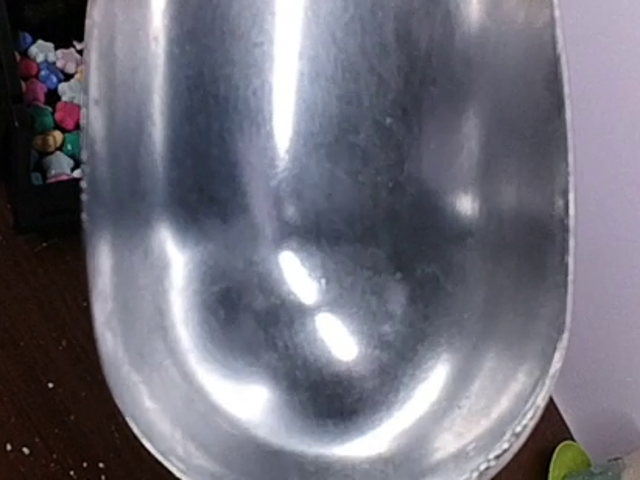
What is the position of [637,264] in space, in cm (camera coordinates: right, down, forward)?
(37.4, 2.9, 54.6)

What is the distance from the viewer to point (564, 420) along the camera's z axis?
25.83 inches

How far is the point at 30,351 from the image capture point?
271mm

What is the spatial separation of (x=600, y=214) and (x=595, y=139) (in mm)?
88

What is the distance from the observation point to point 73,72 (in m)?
0.36

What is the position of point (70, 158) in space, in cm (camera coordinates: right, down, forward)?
(-17.1, -5.6, 33.3)

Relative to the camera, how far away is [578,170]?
1.833 ft

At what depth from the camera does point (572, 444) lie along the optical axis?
58.5 cm

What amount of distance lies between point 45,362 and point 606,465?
594 millimetres

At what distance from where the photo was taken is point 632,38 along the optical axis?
47.6cm

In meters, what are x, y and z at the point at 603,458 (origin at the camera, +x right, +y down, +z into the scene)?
(0.404, 0.313, 0.636)

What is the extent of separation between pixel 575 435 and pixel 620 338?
169 mm

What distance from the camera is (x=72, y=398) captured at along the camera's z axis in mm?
276

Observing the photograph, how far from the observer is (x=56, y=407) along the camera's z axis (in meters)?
0.27

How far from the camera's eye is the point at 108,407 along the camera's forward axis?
289 millimetres
